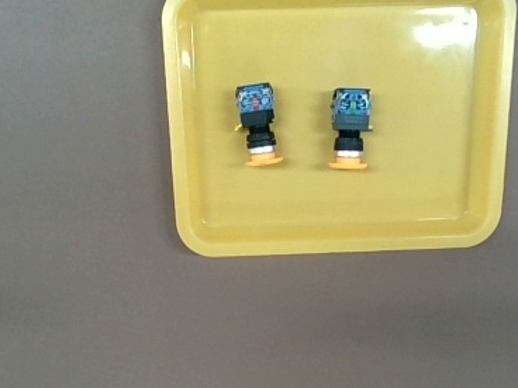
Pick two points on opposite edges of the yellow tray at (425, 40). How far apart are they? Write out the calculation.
Actual size ≈ 33.3 cm
Edges: (169, 118), (506, 110)
Size in pixels = √((506 − 169)² + (118 − 110)²) = 337 px
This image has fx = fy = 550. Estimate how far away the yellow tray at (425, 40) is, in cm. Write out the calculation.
Depth = focal length × actual size ÷ size in pixels = 550 × 33.3 ÷ 337 = 54.3 cm
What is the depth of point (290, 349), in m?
0.62
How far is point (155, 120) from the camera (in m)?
0.55
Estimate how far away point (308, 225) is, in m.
0.58
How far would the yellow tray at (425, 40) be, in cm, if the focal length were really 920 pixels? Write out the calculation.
Depth = focal length × actual size ÷ size in pixels = 920 × 33.3 ÷ 337 = 90.9 cm
